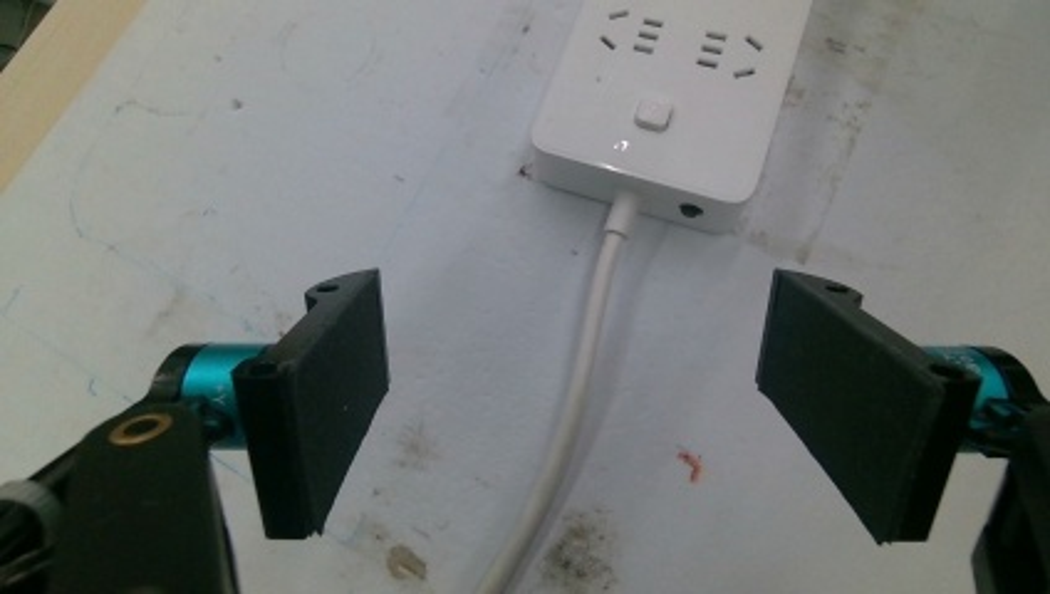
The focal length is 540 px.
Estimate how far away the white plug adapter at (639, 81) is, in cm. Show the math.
Physical span: about 8.2 cm
Endpoints: (563, 59), (772, 120)
Span in pixels = sqrt((772 - 563)^2 + (120 - 59)^2) = 218 px
Distance from the camera = focal length * physical span / span in pixels = 540 * 8.2 / 218 = 20.3 cm
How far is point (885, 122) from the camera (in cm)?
21.7
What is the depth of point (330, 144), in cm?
25.2
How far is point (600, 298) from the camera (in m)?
0.202
